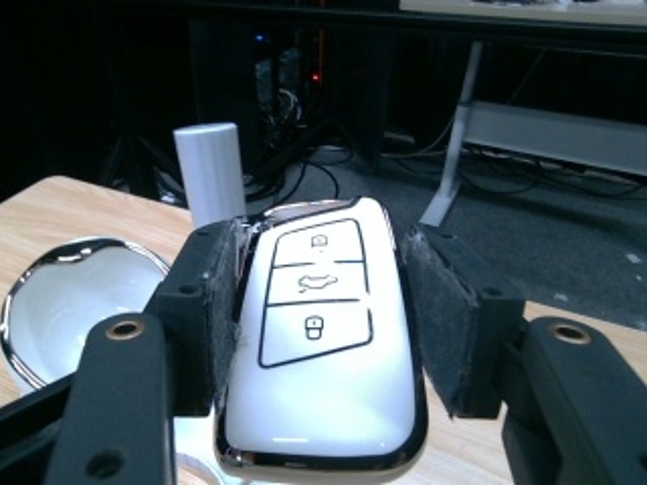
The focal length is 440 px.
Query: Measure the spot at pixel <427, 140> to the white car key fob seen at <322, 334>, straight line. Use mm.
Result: 2039mm.
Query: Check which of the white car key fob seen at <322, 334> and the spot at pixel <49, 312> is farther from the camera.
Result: The spot at pixel <49, 312>.
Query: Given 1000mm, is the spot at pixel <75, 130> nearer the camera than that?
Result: No.
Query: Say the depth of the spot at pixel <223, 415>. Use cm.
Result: 8.1cm.
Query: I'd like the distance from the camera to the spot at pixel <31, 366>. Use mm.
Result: 279mm.
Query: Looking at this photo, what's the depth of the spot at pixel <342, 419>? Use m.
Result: 0.080m.
